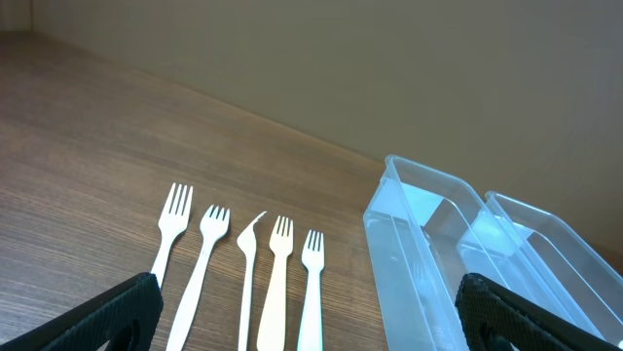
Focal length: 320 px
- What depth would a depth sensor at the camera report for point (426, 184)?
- 17.2 inches.
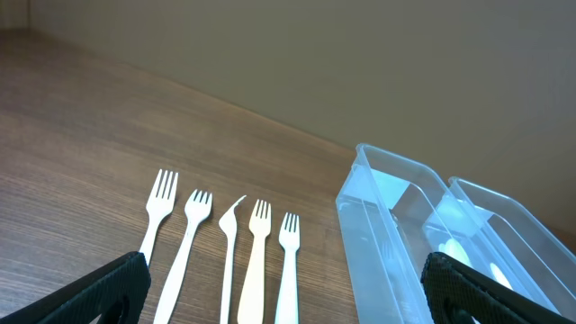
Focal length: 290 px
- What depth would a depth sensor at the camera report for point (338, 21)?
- 20.4 inches.
